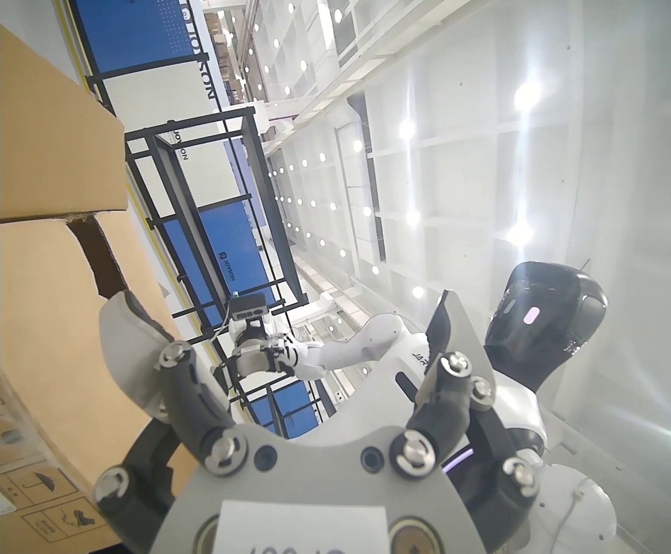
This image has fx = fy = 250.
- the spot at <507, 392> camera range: 42.5 cm
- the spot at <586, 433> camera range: 318.2 cm
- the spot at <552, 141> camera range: 297.9 cm
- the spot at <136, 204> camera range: 251.0 cm
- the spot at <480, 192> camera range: 392.0 cm
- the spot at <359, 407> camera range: 50.2 cm
